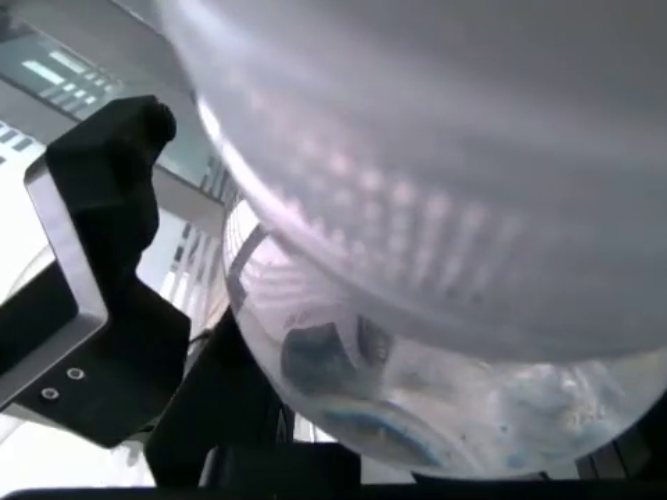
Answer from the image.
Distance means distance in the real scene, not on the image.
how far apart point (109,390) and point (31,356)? 25mm
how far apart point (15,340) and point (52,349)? 12mm
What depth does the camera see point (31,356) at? 148mm
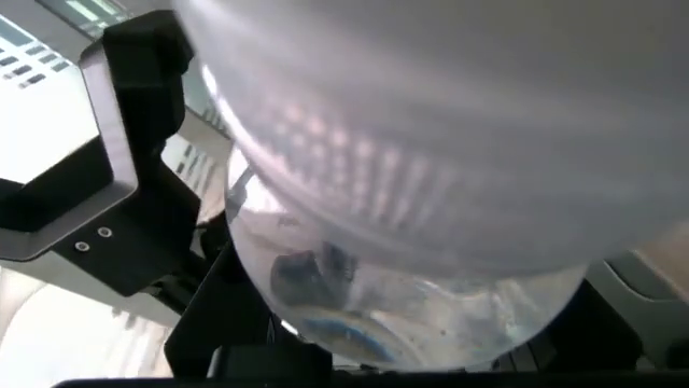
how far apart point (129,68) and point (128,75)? 2mm
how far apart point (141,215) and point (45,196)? 34mm
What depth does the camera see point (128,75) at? 101mm
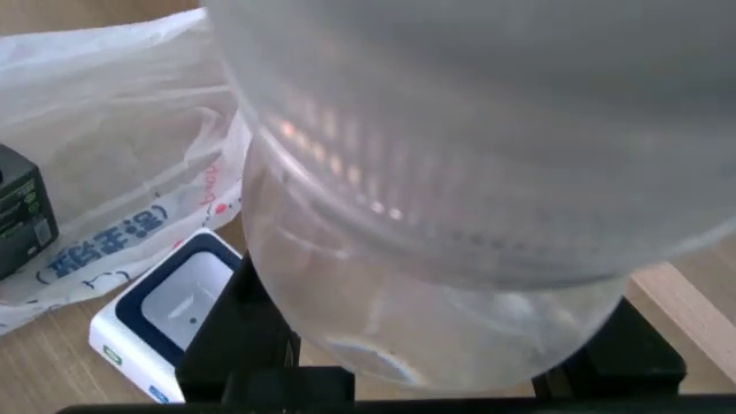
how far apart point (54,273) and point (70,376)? 80mm
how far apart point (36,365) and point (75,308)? 44mm
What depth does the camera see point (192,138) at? 385mm
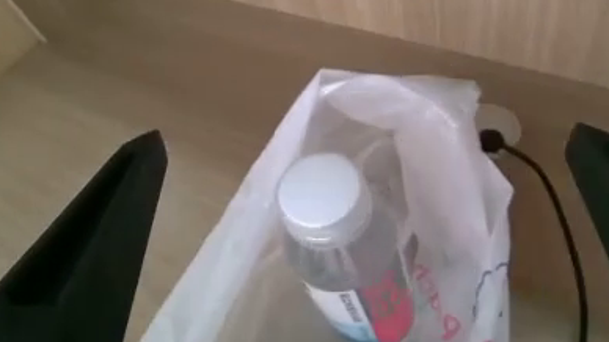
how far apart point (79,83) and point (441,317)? 522mm
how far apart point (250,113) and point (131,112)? 145mm
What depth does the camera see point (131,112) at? 587mm
